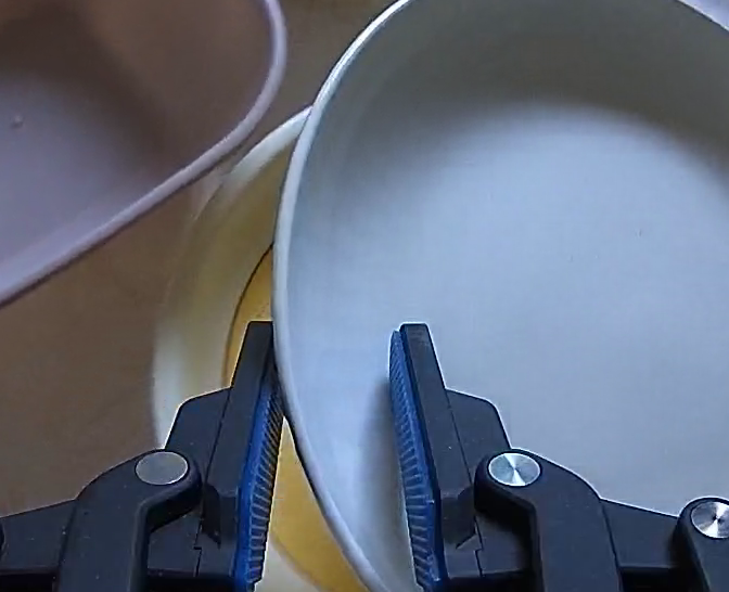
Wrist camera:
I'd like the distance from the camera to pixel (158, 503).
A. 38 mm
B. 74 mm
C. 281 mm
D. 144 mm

B

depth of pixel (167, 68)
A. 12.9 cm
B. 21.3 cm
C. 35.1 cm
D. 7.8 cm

B

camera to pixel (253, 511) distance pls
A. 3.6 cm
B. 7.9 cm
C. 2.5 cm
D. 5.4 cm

B

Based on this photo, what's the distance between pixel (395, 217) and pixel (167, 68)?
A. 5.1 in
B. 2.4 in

A

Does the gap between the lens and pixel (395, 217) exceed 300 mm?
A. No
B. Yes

A

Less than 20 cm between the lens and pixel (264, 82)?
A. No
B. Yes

B

